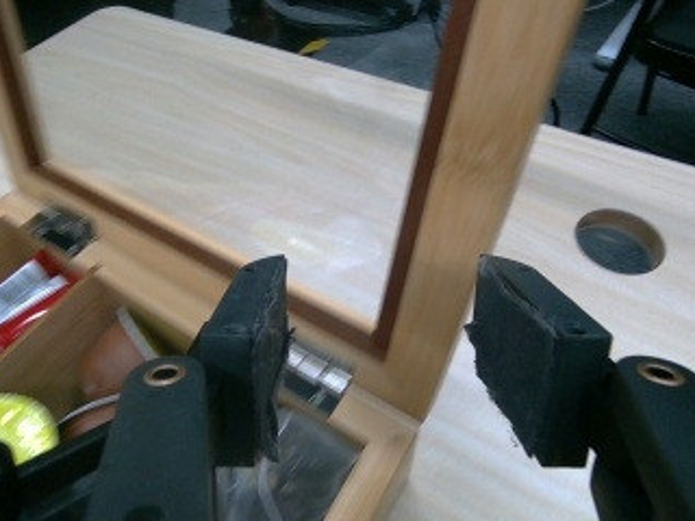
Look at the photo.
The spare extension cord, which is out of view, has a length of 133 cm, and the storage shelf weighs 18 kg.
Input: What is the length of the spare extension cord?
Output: 133 cm
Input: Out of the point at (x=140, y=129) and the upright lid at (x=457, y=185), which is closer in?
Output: the upright lid at (x=457, y=185)
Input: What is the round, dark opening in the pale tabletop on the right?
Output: It is a round hole cut into the tabletop.
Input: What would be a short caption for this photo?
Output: Gripper over an open wooden box
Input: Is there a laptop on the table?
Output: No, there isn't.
